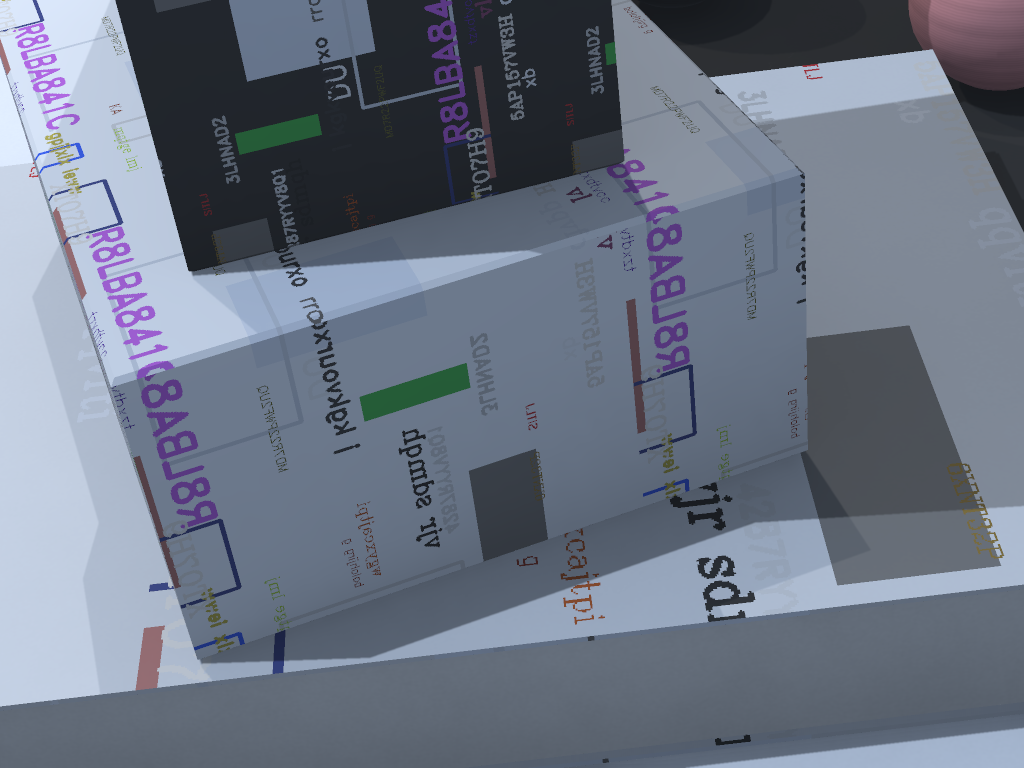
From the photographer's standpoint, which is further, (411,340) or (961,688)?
(961,688)

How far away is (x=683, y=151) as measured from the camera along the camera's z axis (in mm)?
270

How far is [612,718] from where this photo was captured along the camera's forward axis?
28.5 centimetres

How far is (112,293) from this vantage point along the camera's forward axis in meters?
0.258

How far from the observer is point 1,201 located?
0.386 meters

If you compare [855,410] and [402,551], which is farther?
[855,410]

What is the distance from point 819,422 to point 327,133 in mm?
100

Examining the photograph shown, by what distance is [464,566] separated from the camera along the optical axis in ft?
0.931

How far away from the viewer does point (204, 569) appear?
0.266 meters

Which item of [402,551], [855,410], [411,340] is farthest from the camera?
[855,410]

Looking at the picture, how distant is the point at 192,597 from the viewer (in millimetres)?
268

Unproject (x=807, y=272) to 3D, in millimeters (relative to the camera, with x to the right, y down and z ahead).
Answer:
(54, -20, 336)

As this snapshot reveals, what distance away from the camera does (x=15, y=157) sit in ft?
1.513

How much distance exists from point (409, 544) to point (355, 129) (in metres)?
0.064

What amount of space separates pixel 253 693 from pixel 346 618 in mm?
18

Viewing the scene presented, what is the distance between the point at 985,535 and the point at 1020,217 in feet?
0.435

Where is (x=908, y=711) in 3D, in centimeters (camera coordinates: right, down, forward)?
(6.2, 5.2, 28.8)

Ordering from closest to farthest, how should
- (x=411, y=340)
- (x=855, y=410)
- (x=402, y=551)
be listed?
1. (x=411, y=340)
2. (x=402, y=551)
3. (x=855, y=410)

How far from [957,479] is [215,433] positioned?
117 millimetres

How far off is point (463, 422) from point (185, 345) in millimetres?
44

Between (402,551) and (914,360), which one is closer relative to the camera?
(402,551)

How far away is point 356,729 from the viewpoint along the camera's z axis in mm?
283

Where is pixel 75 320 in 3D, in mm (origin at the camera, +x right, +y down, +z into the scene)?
(-83, -12, 349)
